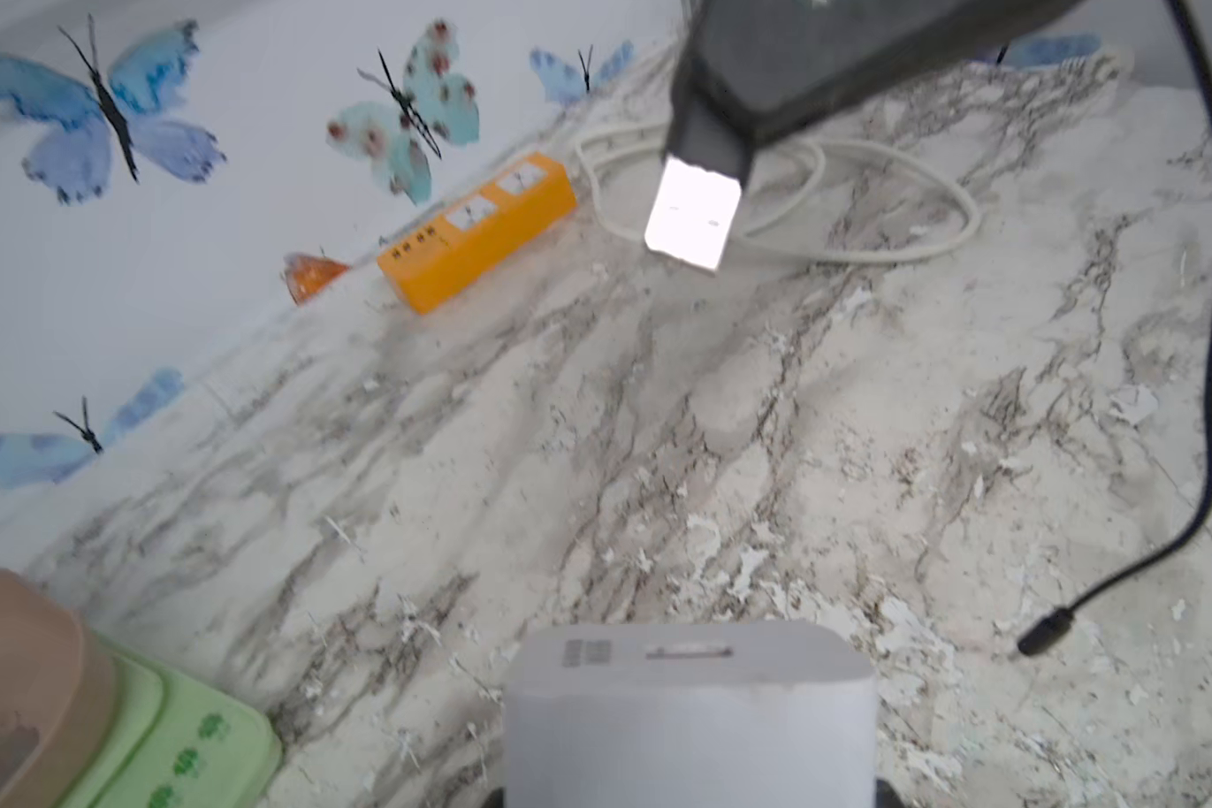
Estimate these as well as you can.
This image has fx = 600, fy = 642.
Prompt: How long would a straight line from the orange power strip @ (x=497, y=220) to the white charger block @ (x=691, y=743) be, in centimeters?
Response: Roughly 46.2 centimetres.

